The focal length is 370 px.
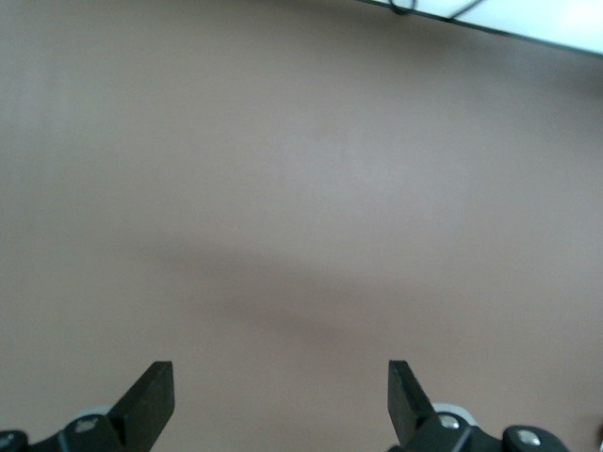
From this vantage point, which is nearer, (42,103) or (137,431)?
(137,431)

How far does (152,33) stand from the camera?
0.551m

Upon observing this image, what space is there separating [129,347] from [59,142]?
34.1cm

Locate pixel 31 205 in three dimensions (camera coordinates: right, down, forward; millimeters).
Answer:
(-431, -39, 572)

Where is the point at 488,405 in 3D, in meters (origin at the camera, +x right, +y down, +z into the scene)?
(0.285, 0.271, 0.559)

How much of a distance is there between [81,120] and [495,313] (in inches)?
27.65

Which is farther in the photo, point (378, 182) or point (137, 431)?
point (378, 182)

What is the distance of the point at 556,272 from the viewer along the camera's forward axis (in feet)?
1.790

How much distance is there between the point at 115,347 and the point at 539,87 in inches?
30.01

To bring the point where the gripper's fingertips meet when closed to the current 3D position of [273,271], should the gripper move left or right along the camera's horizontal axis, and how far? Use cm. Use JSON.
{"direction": "left", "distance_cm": 3.7}

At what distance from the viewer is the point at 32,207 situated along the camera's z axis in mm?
572

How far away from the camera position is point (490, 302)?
55.2 cm

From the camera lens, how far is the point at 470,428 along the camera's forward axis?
10.1 centimetres

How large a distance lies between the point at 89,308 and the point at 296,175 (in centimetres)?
39.1

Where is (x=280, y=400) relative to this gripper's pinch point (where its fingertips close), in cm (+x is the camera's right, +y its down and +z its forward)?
(-2.8, 20.6, 40.8)

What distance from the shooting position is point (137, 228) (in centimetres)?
56.7

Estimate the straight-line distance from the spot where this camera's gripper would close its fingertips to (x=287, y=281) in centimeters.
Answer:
39.8

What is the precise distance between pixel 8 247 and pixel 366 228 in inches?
22.31

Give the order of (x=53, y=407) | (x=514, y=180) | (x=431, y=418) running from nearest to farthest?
1. (x=431, y=418)
2. (x=514, y=180)
3. (x=53, y=407)

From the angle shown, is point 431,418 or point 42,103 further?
point 42,103

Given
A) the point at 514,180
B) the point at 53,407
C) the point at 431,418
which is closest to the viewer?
the point at 431,418

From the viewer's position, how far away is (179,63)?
552mm

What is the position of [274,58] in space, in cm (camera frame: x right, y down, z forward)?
(-4.5, -25.7, 54.6)

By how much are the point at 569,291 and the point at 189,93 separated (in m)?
0.649

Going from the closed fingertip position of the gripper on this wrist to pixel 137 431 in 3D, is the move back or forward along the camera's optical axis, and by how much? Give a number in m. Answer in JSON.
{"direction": "back", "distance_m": 0.045}

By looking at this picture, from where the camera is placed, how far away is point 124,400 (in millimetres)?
119

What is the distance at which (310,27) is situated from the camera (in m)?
0.542
